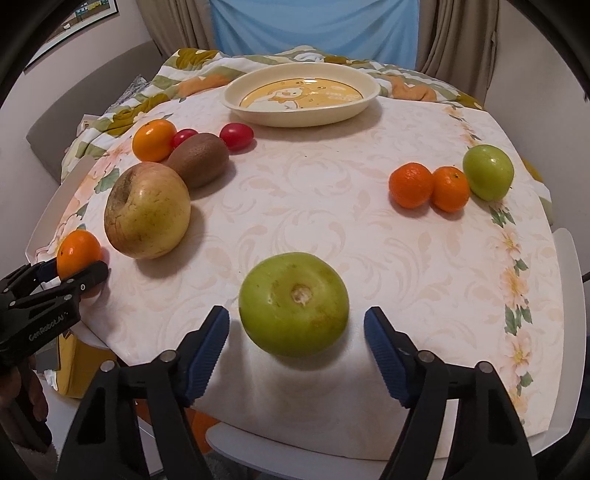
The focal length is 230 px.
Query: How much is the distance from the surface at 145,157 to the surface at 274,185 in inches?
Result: 6
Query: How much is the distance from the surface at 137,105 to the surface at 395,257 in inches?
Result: 48
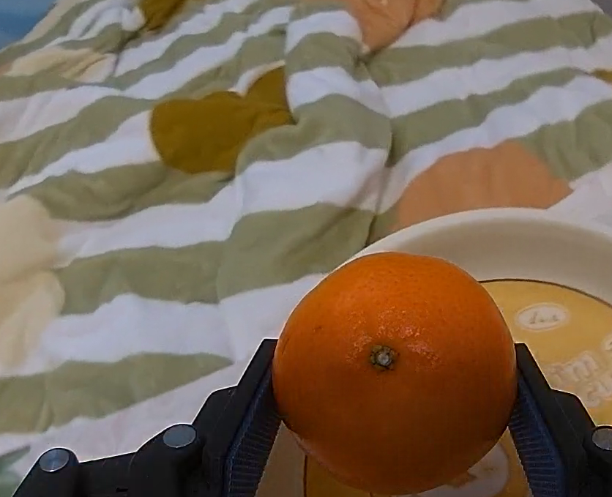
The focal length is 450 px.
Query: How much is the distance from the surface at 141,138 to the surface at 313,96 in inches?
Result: 8
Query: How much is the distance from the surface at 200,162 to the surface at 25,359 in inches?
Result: 12
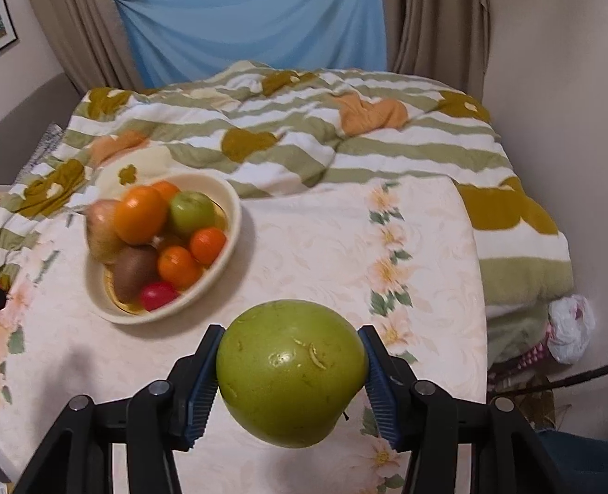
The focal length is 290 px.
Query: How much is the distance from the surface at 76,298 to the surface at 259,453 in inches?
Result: 11
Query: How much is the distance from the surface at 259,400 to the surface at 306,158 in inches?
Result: 22
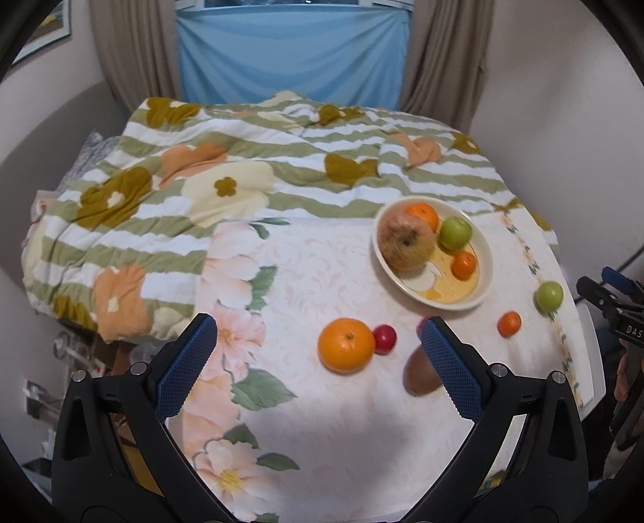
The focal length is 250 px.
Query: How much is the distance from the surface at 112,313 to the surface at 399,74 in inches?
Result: 68
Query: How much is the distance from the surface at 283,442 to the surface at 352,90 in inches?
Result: 62
